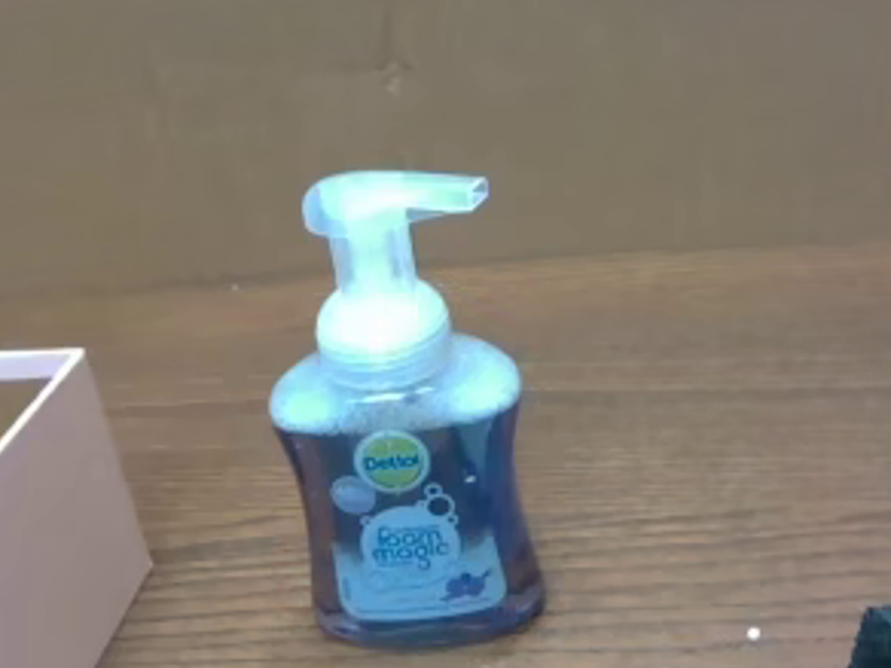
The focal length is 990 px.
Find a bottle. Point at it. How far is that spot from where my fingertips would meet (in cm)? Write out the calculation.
Where the fingertips would meet: pixel (358, 664), depth ≈ 9.5 cm
Bottle: pixel (392, 410), depth ≈ 31.5 cm
Ahead = object depth − fingertip depth = 31.5 − 9.5 = 22.0 cm
Right of the fingertips ≈ 1.0 cm
Down from the fingertips ≈ 0.0 cm
Total distance = √(ahead² + right² + down²) = √(22.0² + 1.0² + 0.0²) = 22.0 cm
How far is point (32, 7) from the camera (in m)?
0.614
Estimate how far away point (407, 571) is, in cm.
33.6
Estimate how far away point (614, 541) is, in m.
0.387
